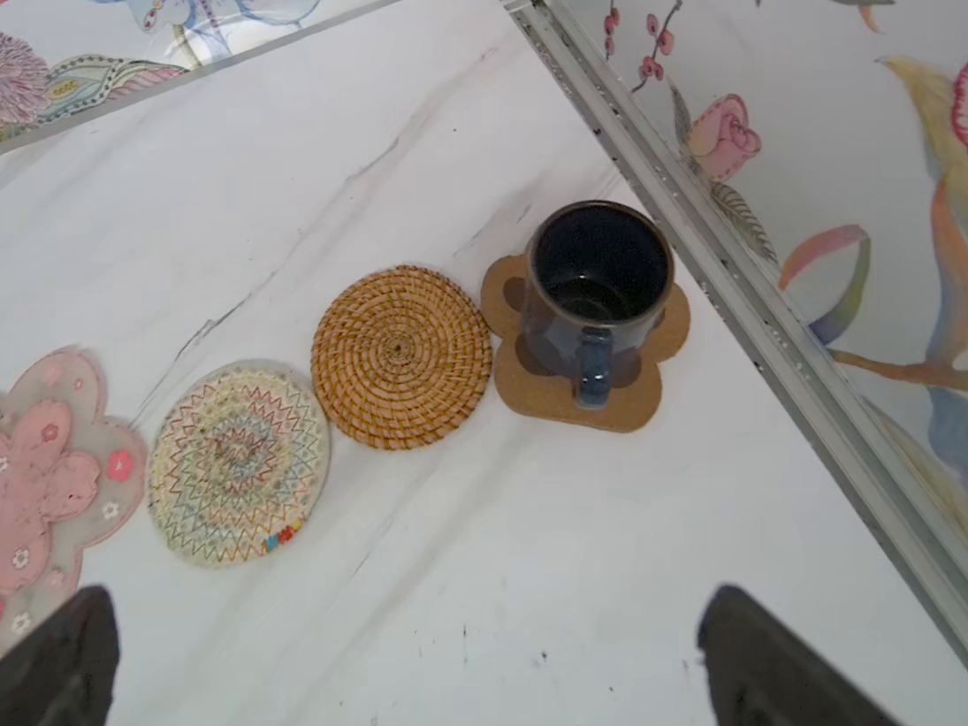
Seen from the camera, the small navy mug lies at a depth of 31 centimeters.
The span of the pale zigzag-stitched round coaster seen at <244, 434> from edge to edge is 10 centimeters.
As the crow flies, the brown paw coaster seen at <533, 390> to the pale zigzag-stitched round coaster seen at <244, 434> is 17 centimeters.
